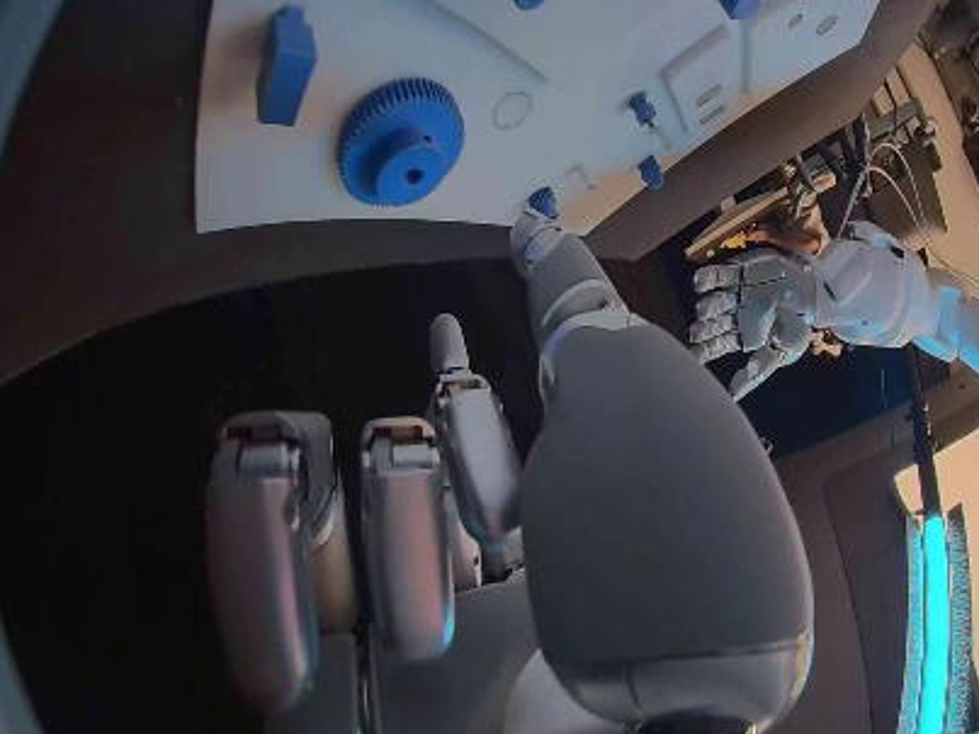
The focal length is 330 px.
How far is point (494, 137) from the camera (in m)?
0.169
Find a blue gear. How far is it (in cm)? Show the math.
Position in the image: (399, 139)
Endpoints: (400, 81), (400, 205)
Span in the image = 205 − 81 = 124 px
Real span ≈ 4.8 cm
Depth = focal length × real span ÷ span in the image = 330 × 4.8 ÷ 124 = 12.8 cm
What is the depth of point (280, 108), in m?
0.066
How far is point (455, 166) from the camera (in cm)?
17.6
